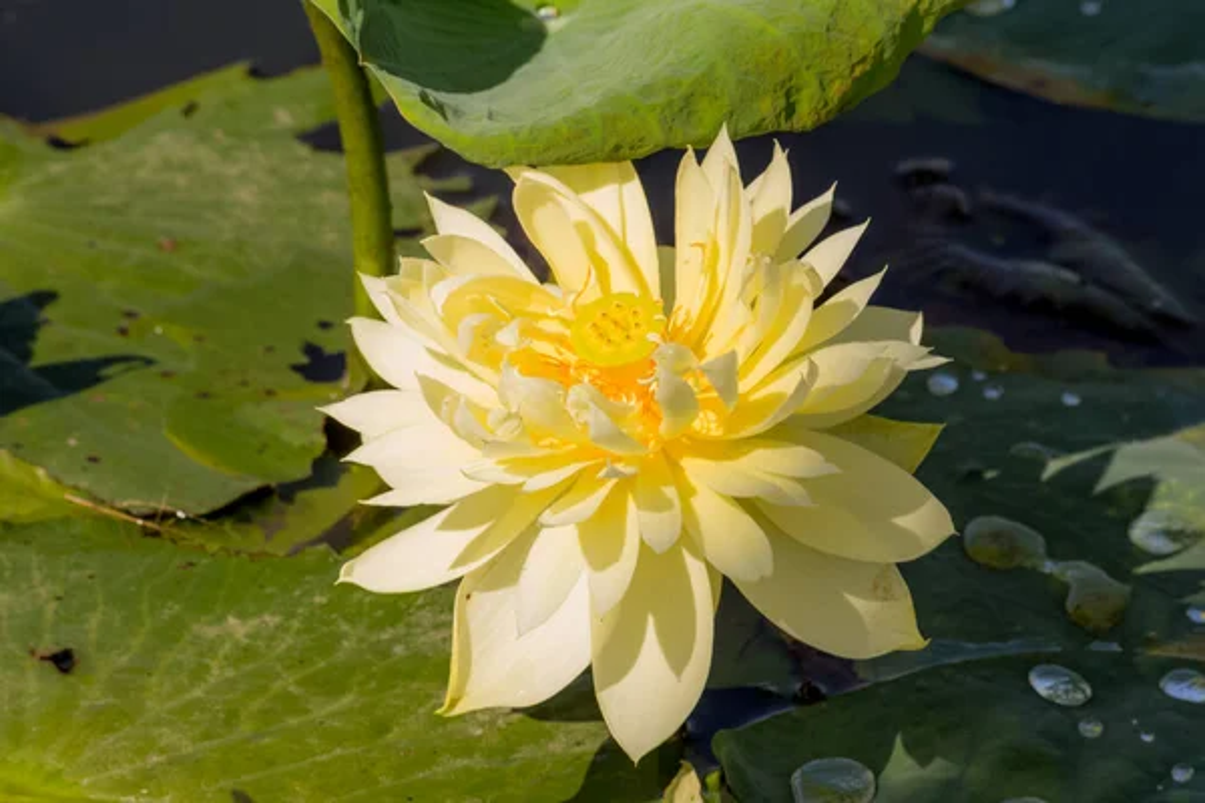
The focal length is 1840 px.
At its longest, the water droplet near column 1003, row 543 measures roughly 24mm.
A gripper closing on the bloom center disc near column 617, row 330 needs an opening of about 23mm.
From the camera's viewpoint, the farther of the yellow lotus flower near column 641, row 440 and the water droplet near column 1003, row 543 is the water droplet.
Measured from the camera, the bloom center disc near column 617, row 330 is 446mm away.
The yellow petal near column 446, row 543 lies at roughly 441mm from the camera.
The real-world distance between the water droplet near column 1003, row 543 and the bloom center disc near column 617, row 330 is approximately 156mm.
